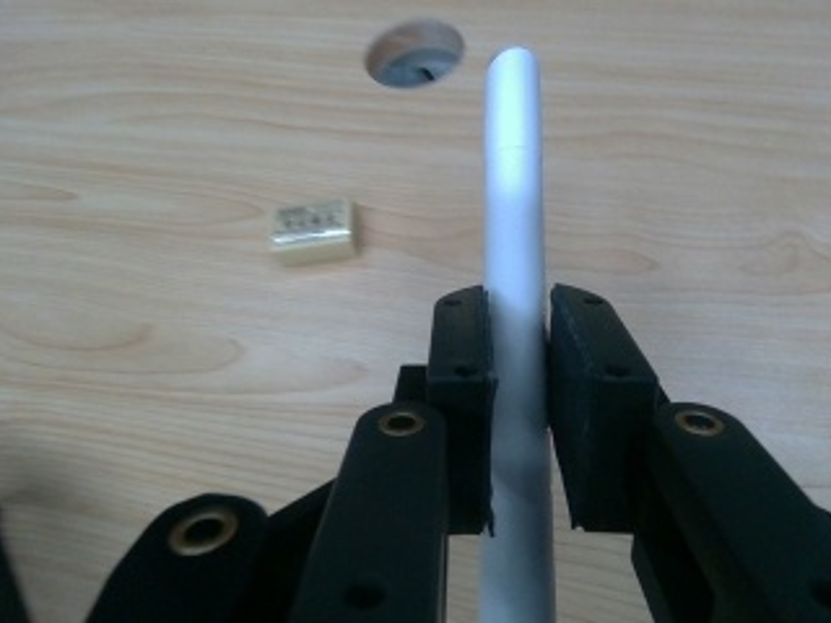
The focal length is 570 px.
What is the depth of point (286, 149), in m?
0.258
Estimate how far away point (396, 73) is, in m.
0.277
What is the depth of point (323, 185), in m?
0.245
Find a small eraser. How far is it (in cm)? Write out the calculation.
Location: (315, 227)
Opposite edges: (270, 238), (355, 226)
Span in pixels = sqrt((355 - 270)**2 + (238 - 226)**2) = 86 px
True span ~ 3.4 cm
Distance from the camera = focal length * true span / span in pixels = 570 * 3.4 / 86 = 22.5 cm
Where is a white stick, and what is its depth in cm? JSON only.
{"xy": [518, 551], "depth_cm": 8.4}
